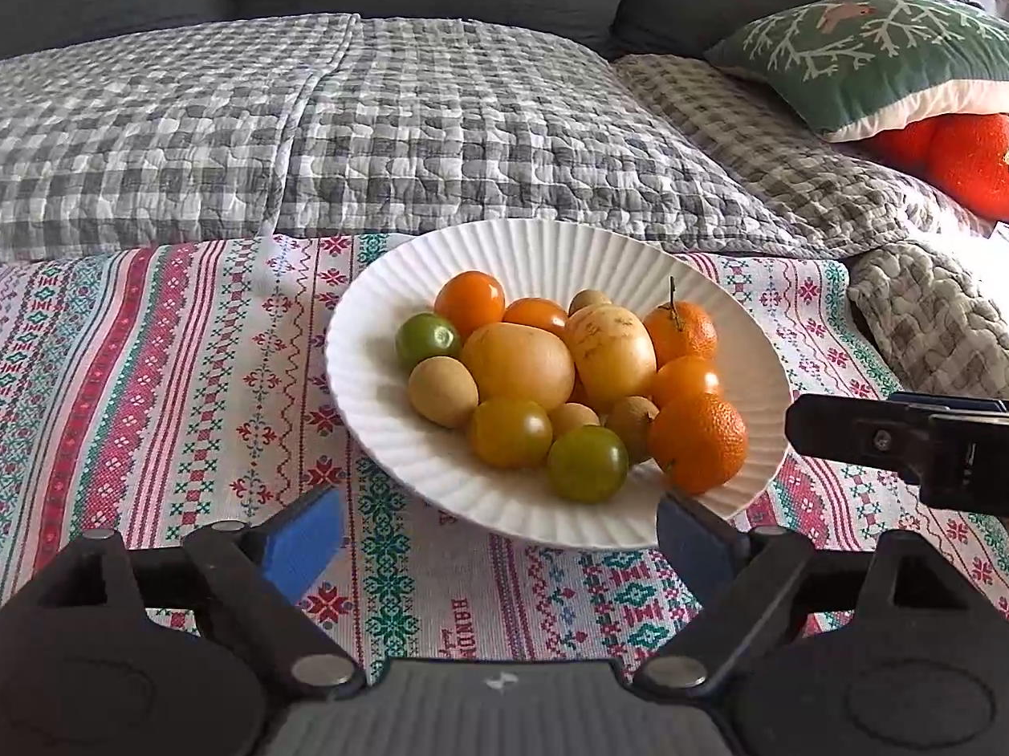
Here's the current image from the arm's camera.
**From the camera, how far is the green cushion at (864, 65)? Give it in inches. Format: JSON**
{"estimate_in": 16.9}

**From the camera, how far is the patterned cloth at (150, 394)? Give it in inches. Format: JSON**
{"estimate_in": 10.1}

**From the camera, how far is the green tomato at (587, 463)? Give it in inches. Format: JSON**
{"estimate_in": 8.3}

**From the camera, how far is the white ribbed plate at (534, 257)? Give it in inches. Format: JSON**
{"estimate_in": 13.0}

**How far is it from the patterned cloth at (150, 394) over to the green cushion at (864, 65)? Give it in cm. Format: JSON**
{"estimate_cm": 60.8}

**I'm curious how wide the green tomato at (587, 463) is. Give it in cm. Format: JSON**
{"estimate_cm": 3.0}

